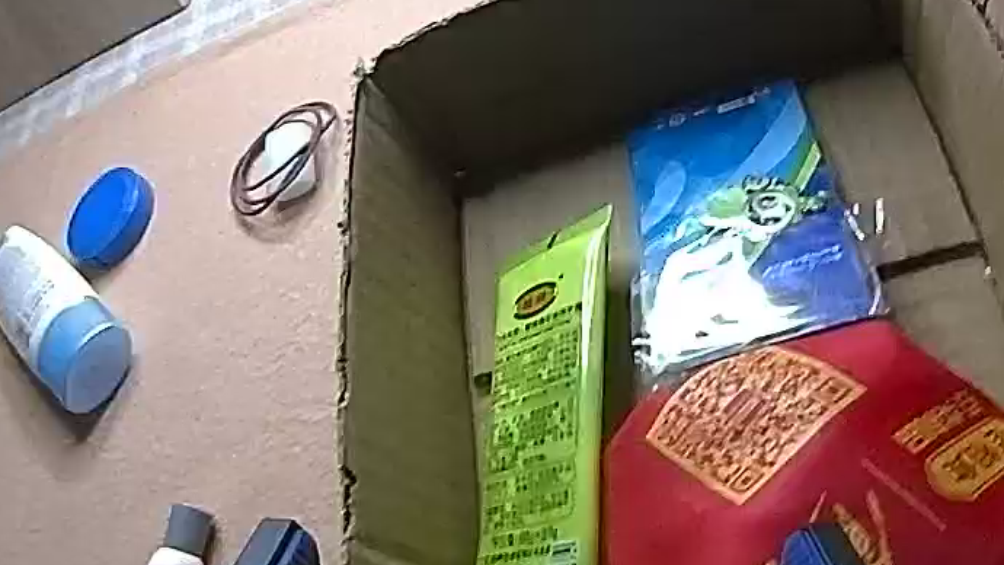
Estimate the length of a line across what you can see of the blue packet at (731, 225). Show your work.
Actual span ≈ 5.6 cm
Endpoints: (641, 253), (838, 193)
Span in pixels = √((838 − 641)² + (253 − 193)²) = 206 px
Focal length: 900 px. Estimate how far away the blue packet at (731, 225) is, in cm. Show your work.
Distance = focal length × actual span ÷ span in pixels = 900 × 5.6 ÷ 206 = 24.5 cm
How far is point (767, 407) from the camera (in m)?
0.185
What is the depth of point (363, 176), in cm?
24.9
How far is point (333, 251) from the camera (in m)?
0.327
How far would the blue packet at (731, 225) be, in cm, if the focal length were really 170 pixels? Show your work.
Distance = focal length × actual span ÷ span in pixels = 170 × 5.6 ÷ 206 = 4.6 cm
